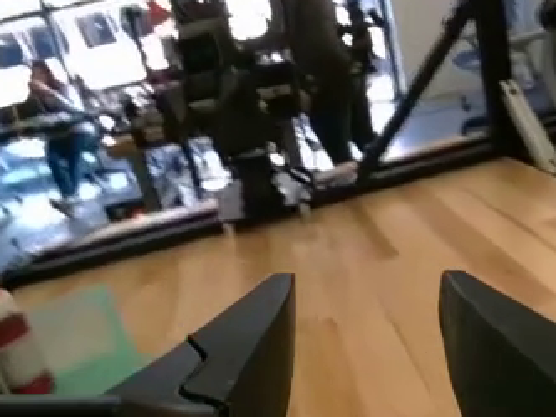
How much distance separates the camera from the spot at <389, 198>? Measure in mm. -> 733mm
Can you tell how much farther the camera is from the spot at <203, 51> than from the spot at <76, 332>? Measure in mm. -> 80mm
Need to know the nearer one: the spot at <49, 163> or the spot at <466, 362>. -> the spot at <466, 362>
Say which is more distant from the camera: the spot at <317, 196> or the spot at <66, 367>. -> the spot at <317, 196>
Q: distance between the spot at <317, 196> and the spot at <389, 198>? Measure in mm. -> 103mm
